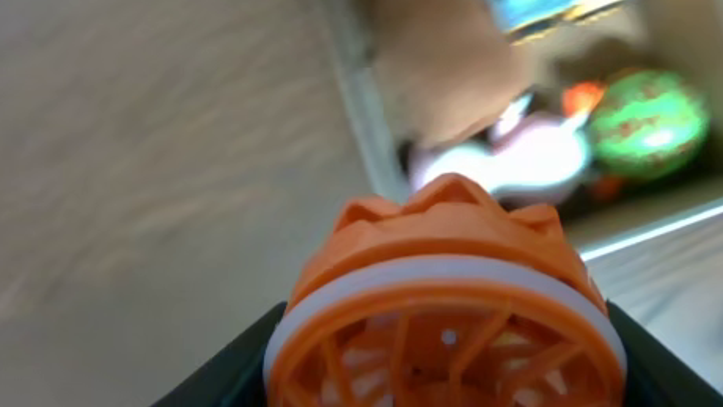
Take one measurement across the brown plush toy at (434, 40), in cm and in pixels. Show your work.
Physical size ≈ 6.7 cm
Edge pixels: (376, 68), (491, 14)
Size in pixels = √((491 − 376)² + (68 − 14)²) = 127 px
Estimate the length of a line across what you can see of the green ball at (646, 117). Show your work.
Physical size ≈ 5.9 cm
Edge pixels: (630, 73), (667, 174)
Size in pixels = √((667 − 630)² + (174 − 73)²) = 108 px
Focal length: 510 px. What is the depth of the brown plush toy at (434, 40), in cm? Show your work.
Distance = focal length × physical size / size in pixels = 510 × 6.7 / 127 = 26.9 cm
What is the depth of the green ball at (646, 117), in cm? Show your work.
Distance = focal length × physical size / size in pixels = 510 × 5.9 / 108 = 27.9 cm
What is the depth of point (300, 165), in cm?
32.6
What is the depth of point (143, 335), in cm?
32.0
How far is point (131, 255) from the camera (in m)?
0.319
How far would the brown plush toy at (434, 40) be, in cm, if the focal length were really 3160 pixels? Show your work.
Distance = focal length × physical size / size in pixels = 3160 × 6.7 / 127 = 166.7 cm
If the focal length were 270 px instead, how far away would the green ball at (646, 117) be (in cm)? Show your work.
Distance = focal length × physical size / size in pixels = 270 × 5.9 / 108 = 14.8 cm
